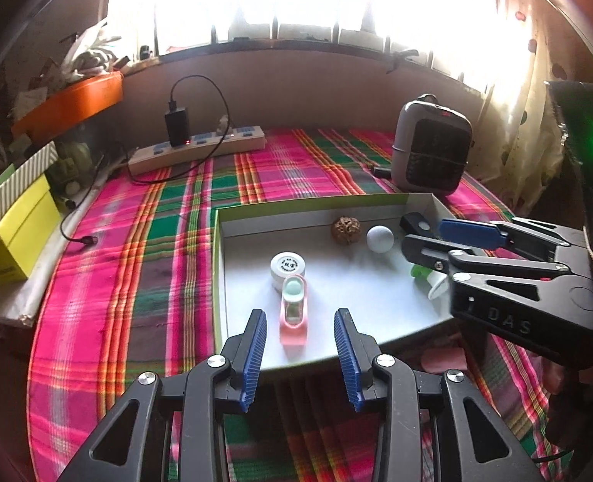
Q: the brown walnut seen at [345, 230] further than 50 centimeters from cam
A: no
Q: Tell me whether the white round jar seen at [287, 267] is closer to the camera than the black charger seen at [177, 126].
A: yes
Q: checking depth order, the pale egg-shaped knob seen at [380, 238] or the grey heater seen at [431, 147] nearer the camera?
A: the pale egg-shaped knob
Q: Which sits further from the lens, the mint lid seen at [294, 288] or the spot at [259, 218]?
A: the spot at [259, 218]
Q: For this image, determine the depth of the spot at [144, 304]. Report lengths in cm. No need to be exact.
A: 17 centimeters
